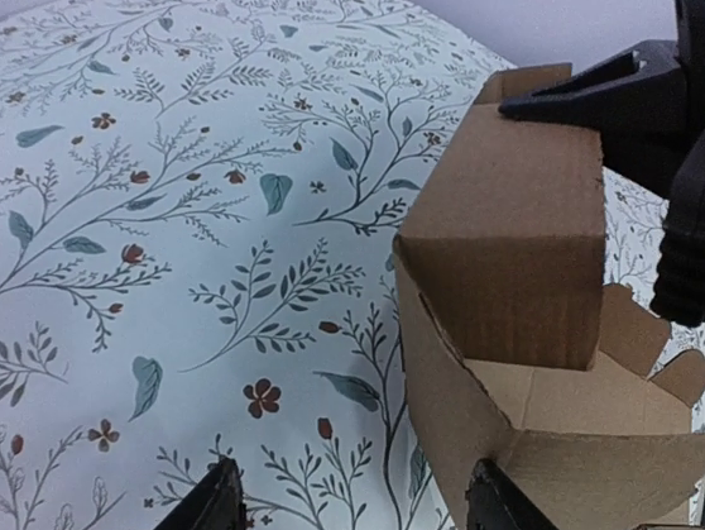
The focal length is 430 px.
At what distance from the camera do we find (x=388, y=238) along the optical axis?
0.818 feet

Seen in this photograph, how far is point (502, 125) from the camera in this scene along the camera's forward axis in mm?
154

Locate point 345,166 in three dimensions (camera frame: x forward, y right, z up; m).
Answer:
(0.275, -0.005, 0.064)

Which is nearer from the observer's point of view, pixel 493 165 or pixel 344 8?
pixel 493 165

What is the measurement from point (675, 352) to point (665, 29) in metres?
0.430

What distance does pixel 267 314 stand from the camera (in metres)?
0.197

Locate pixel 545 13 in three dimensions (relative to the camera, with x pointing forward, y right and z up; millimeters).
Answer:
(498, 273, 356)

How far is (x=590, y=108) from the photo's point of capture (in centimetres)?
13.0

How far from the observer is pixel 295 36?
0.371 meters

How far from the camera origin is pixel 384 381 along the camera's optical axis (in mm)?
196

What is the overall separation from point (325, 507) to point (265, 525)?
0.025m

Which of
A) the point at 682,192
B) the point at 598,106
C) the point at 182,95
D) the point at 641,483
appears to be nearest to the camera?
the point at 682,192

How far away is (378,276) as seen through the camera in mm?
230

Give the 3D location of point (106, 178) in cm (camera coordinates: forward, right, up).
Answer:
(21.1, -13.7, 4.8)

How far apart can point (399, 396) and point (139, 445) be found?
11.6 cm

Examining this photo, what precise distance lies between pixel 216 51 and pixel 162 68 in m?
0.054

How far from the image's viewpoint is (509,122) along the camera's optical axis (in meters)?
0.155

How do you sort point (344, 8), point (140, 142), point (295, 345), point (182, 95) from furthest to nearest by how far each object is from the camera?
point (344, 8), point (182, 95), point (140, 142), point (295, 345)

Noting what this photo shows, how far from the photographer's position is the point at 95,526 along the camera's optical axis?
12.0 cm

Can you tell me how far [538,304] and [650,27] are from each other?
1.857 feet

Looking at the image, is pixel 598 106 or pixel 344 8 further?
pixel 344 8

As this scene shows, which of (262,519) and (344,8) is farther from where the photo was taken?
(344,8)

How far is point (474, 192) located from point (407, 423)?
4.43 inches
